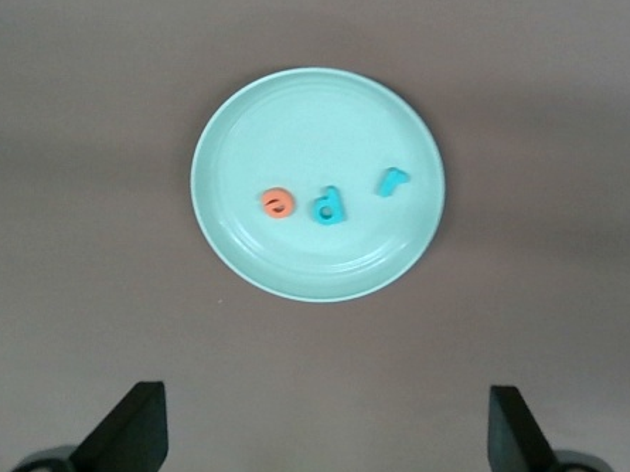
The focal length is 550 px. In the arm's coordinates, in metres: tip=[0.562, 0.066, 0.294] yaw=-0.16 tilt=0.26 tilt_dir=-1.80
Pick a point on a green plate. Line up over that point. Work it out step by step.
Green plate: at (303, 132)
Where the gripper would land: (356, 139)
Error right in the image ≈ -0.041 m
Error up in the image ≈ 0.005 m
Image right, in the arm's axes = (cos(yaw), sin(yaw)) = (cos(-0.16), sin(-0.16)) = (0.987, -0.159)
Image up, in the arm's axes = (-sin(yaw), cos(yaw)) = (0.159, 0.987)
Move = error right * image right + error up * image up = -0.041 * (0.987, -0.159) + 0.005 * (0.159, 0.987) = (-0.040, 0.011) m
New position = tip + move = (0.562, 0.066) + (-0.040, 0.011) = (0.522, 0.077) m
Length of the move = sqrt((-0.040)^2 + 0.011^2) = 0.041 m
Lined up already (within 0.02 m)? 0.041 >= 0.02, so no
